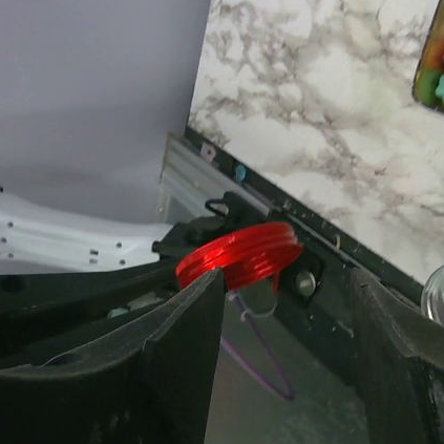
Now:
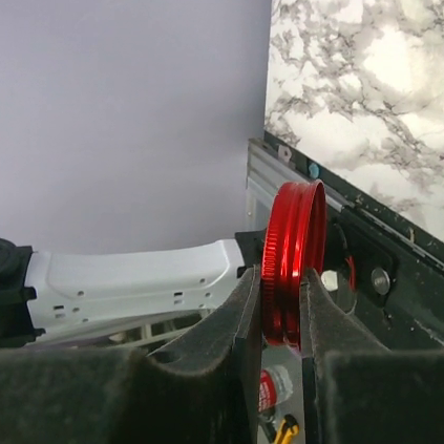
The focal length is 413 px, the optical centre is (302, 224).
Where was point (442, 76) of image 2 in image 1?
[383, 100]
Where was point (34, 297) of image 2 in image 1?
moved
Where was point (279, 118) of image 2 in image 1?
[207, 116]
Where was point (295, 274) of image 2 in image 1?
moved
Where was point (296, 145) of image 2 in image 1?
[224, 145]
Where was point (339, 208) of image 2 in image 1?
[266, 211]
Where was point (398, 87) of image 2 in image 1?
[339, 104]
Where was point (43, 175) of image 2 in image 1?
out of view
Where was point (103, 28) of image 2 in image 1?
out of view
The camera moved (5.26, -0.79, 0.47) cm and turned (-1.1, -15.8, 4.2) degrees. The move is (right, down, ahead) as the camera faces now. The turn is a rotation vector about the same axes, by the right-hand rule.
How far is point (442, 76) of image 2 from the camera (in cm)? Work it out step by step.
Same point in image 1: (383, 100)
Lens distortion: small
Without the rotation = (383, 100) rotated by (1.1, 15.8, -4.2) degrees = (501, 68)
Shift in x = 501 − 442 = 59 px
Pixels from centre = 501 − 302 = 199 px
Depth = (focal length × move right − pixels from centre × move ahead) ÷ shift = (413 × 5.26 − 199 × 0.47) ÷ 59 = (2172.38 − 93.53) ÷ 59 = 2078.85 ÷ 59 = 35.2 cm
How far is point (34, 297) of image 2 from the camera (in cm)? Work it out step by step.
Same point in image 1: it moved, so can't triangulate
Estimated depth ≈ 35.5 cm
